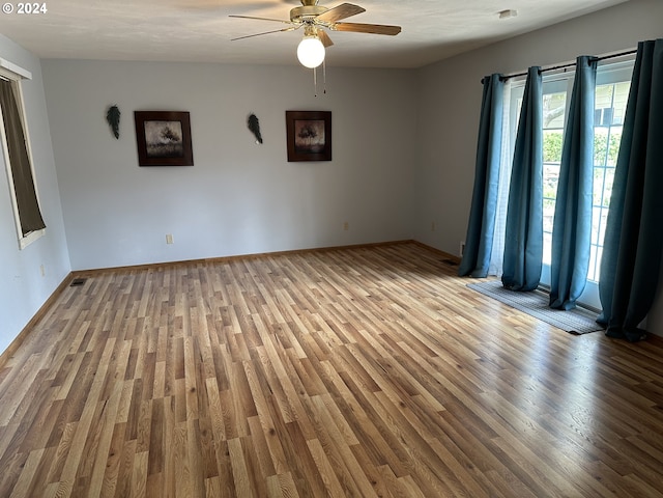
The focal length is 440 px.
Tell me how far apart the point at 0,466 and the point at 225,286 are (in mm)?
2748

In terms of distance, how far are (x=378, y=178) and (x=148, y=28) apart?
3.55 m

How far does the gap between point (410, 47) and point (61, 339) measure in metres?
4.25

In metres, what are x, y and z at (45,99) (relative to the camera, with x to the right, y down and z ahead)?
(-3.16, -1.65, 4.88)

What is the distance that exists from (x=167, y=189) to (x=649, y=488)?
205 inches

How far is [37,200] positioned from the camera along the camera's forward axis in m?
4.20

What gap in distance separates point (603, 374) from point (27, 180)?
189 inches

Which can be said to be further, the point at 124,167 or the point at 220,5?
the point at 124,167

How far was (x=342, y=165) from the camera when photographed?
20.1ft

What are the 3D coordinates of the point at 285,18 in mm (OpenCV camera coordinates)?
(-363, -1817, 3486)

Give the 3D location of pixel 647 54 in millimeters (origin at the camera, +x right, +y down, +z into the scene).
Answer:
(2124, -1304, 2969)

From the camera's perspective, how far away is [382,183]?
6352 millimetres

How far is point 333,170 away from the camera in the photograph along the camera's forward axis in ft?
20.0

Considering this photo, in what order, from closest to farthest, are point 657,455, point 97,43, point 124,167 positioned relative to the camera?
point 657,455, point 97,43, point 124,167

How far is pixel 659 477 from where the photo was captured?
1.91 meters

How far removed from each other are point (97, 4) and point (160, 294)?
261 centimetres

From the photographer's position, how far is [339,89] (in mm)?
5914

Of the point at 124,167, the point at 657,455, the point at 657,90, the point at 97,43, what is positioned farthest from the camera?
the point at 124,167

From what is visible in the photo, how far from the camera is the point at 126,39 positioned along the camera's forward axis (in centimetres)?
401

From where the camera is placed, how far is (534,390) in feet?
8.53

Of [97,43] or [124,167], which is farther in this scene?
[124,167]

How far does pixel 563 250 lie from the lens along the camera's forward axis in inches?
149

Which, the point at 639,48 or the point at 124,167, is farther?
the point at 124,167
